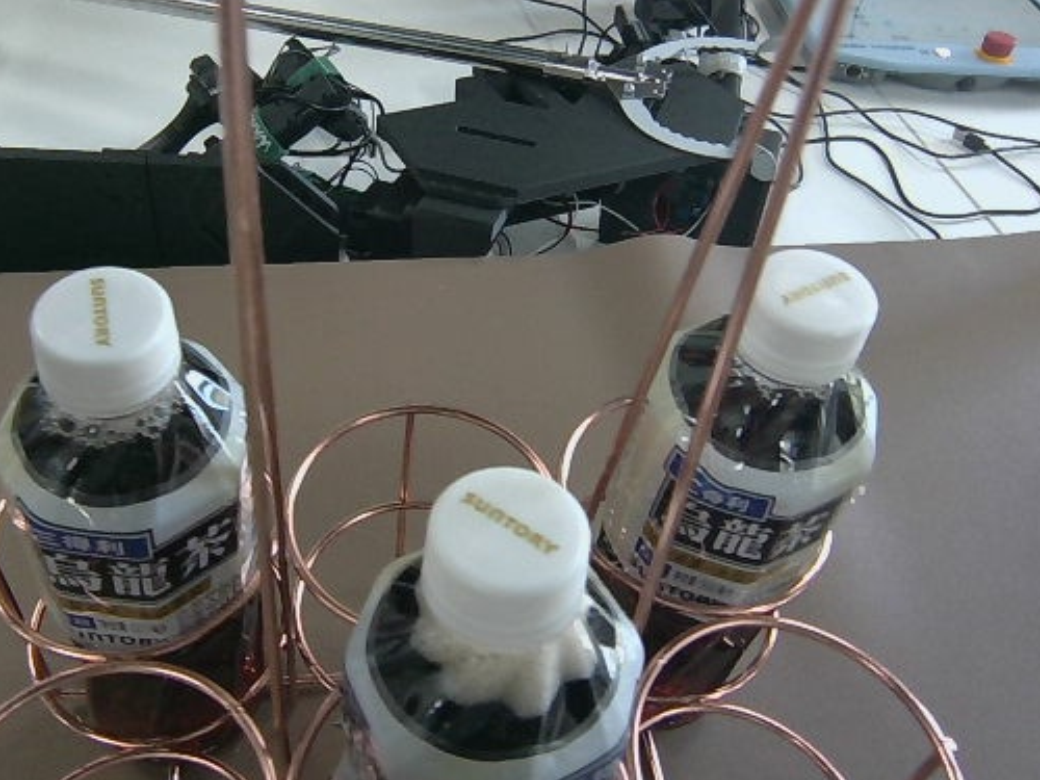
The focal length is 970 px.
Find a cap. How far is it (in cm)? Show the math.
Position in the image: (105, 340)
Edges: (89, 269), (120, 413)
Size in the image = sqrt((120 - 89)^2 + (413 - 269)^2) = 147 px
Physical size ≈ 3.3 cm
Distance = focal length * physical size / size in the image = 970 * 3.3 / 147 = 21.8 cm
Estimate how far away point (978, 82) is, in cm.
94.9
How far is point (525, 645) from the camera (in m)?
0.17
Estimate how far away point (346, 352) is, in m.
0.50
